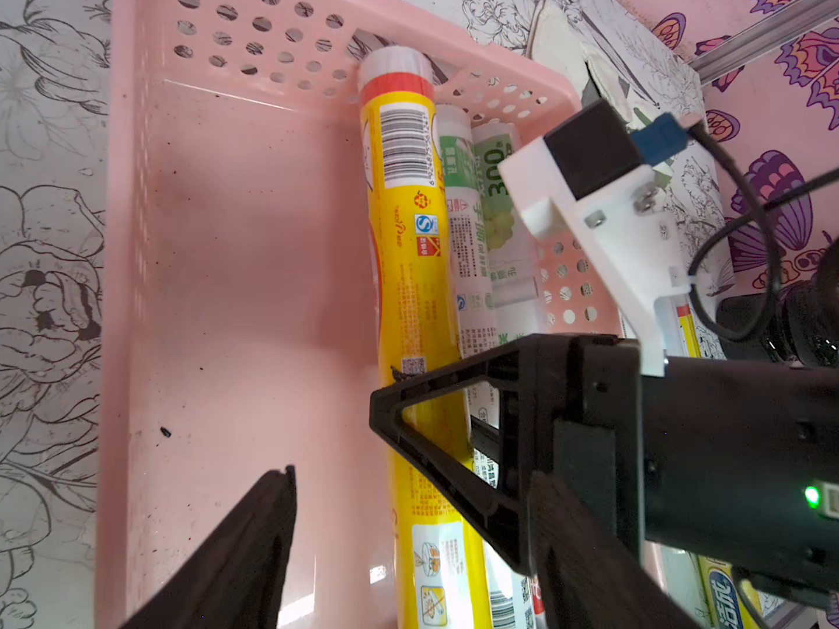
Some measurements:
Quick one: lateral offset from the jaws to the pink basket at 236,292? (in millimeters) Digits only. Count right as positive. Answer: -92
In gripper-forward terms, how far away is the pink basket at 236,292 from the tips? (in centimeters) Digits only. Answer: 11.4
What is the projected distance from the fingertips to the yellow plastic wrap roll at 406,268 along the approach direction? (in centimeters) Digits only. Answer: 9.4
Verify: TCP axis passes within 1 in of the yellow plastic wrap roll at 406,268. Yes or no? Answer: Yes
